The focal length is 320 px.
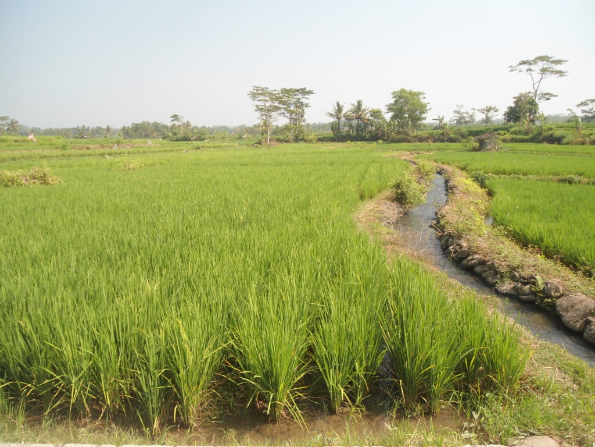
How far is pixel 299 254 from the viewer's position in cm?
323

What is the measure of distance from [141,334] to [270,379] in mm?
853

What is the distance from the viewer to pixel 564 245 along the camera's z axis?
13.8 feet

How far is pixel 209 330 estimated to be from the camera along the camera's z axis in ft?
6.53

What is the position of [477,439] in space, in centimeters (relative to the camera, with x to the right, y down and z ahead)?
(98, 118, 173)

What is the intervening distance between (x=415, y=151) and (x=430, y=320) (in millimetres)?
22569

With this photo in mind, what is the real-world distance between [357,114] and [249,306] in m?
38.0

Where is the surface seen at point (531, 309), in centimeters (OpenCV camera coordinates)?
(266, 98, 360)

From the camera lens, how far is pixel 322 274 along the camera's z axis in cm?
274

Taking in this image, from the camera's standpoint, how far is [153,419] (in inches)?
70.2

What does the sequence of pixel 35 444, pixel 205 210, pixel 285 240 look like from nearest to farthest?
1. pixel 35 444
2. pixel 285 240
3. pixel 205 210

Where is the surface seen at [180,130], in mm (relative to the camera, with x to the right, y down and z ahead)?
(-20189, -16161, 54781)

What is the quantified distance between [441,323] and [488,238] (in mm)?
3571

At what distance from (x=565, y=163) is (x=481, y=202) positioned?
23.7ft

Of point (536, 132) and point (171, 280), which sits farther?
point (536, 132)

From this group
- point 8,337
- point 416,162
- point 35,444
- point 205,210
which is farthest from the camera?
point 416,162

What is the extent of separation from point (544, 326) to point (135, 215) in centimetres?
540

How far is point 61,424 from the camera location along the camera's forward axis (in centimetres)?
181

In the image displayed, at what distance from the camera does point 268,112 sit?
148 feet

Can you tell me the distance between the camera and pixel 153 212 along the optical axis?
5152 mm

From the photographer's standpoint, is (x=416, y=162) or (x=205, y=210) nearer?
(x=205, y=210)

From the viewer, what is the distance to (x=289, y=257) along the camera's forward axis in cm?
315

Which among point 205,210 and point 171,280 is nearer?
point 171,280
